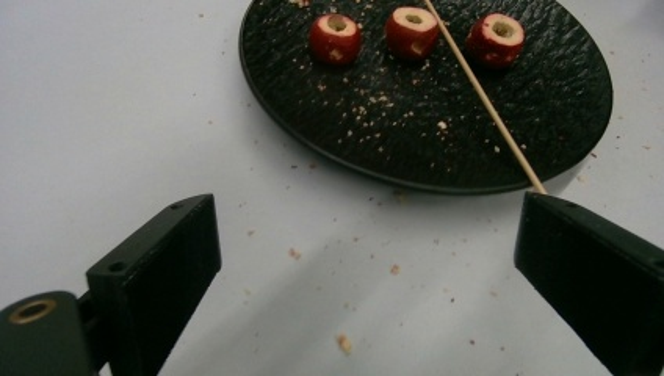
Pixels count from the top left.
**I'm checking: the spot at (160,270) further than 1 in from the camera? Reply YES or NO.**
YES

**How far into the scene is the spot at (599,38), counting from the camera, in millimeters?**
I'd say 244 mm.

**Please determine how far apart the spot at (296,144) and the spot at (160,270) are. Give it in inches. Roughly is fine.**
approx 5 in

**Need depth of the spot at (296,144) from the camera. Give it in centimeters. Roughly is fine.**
Depth: 18 cm.

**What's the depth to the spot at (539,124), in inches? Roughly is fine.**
Somewhere near 7 in.

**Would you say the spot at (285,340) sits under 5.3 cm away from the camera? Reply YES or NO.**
NO

